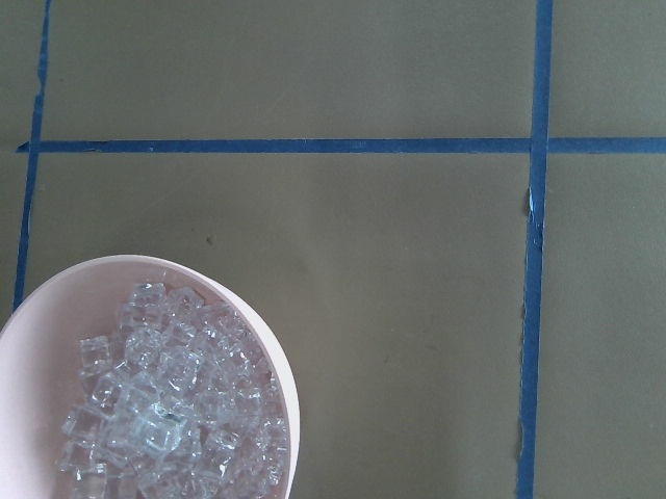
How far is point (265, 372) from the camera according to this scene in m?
0.312

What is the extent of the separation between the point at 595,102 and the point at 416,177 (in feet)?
0.412

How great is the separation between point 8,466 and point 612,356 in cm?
39.0

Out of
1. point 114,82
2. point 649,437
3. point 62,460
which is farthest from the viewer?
point 114,82

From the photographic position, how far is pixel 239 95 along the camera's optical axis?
0.375 meters

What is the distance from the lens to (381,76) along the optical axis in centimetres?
35.1

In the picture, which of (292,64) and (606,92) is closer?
(606,92)

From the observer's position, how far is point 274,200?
14.30 inches

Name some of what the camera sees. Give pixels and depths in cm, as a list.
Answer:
- ice (168, 406): 31.0 cm

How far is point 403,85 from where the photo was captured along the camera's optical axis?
0.347 m

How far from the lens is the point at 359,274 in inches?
13.58

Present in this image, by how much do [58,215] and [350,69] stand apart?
270 mm

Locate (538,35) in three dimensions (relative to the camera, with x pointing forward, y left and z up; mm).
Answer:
(328, -140, 145)

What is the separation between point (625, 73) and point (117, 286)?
363 mm

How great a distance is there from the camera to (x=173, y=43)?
0.391 metres

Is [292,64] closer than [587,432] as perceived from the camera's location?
No

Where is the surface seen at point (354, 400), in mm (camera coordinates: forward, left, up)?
(340, -14, -108)

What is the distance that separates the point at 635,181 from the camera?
30.9cm
